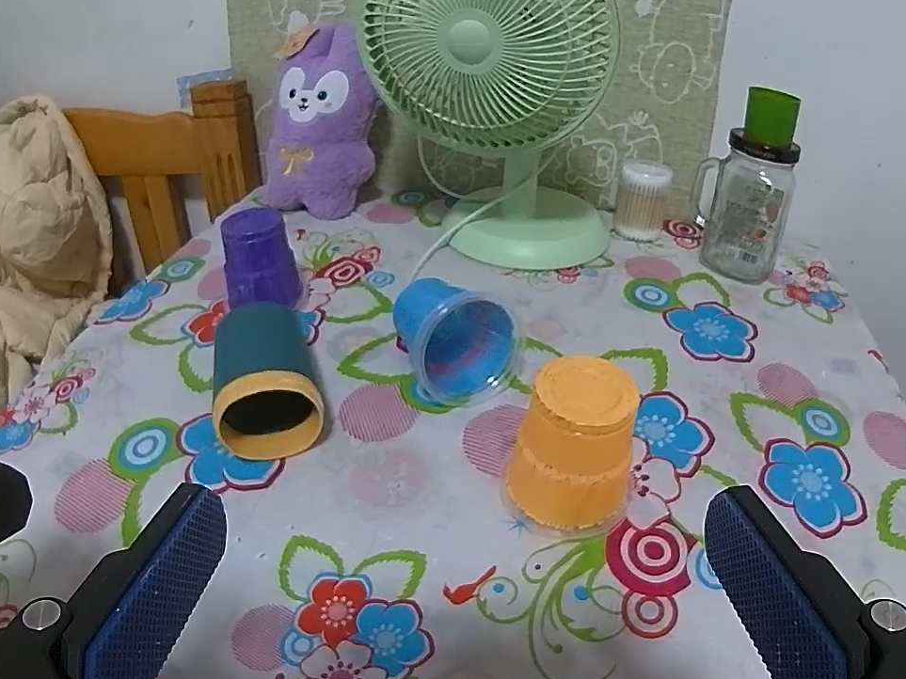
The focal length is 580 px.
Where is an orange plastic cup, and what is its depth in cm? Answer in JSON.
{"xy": [570, 460], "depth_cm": 27.0}
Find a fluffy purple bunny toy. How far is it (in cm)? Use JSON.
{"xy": [319, 158], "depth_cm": 59.6}
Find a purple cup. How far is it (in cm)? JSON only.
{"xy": [257, 252], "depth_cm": 43.2}
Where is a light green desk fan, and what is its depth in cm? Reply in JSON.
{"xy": [486, 23], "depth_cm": 38.6}
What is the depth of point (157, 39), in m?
0.647
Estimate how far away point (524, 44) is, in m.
0.394
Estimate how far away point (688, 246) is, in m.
0.589
